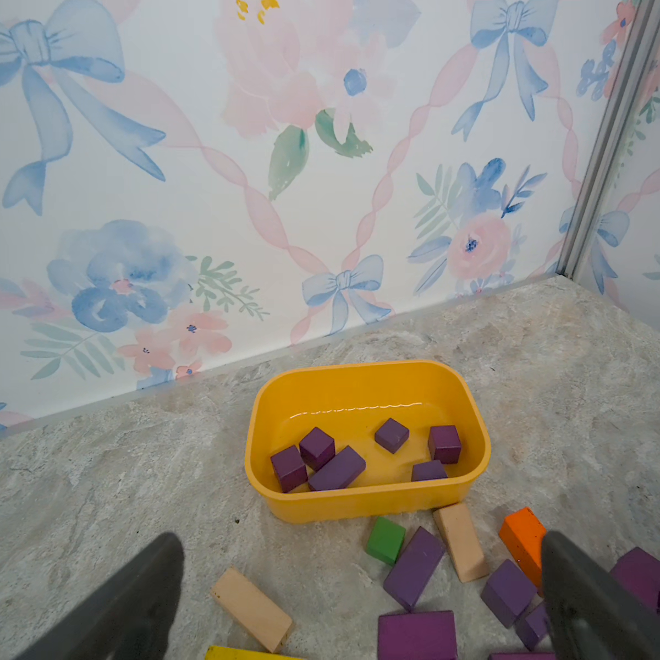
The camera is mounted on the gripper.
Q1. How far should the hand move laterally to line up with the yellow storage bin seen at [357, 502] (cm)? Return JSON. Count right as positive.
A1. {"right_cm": -0.5}

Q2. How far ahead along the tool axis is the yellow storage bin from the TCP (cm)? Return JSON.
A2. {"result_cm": 17.8}

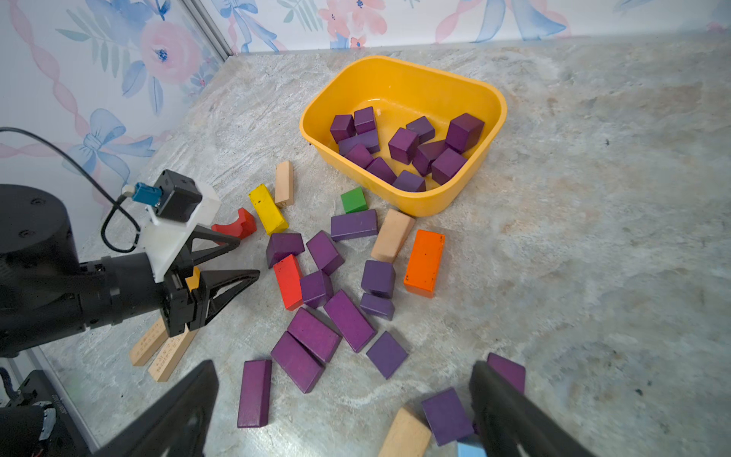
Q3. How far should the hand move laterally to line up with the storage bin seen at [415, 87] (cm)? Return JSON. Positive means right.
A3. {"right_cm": 9.5}

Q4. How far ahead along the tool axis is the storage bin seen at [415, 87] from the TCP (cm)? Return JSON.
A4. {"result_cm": 36.5}

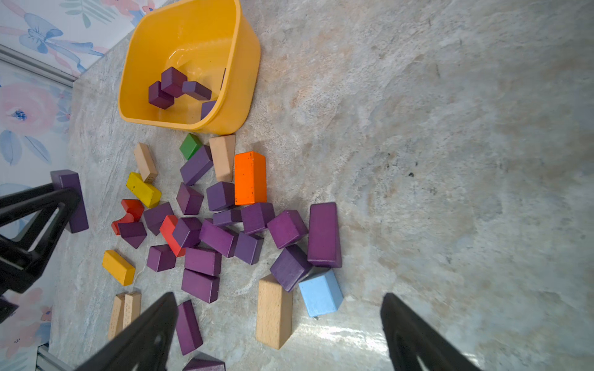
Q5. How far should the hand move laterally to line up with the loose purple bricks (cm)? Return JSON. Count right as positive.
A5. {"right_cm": -9.6}

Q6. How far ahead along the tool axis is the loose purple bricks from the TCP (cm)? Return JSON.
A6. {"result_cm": 17.5}

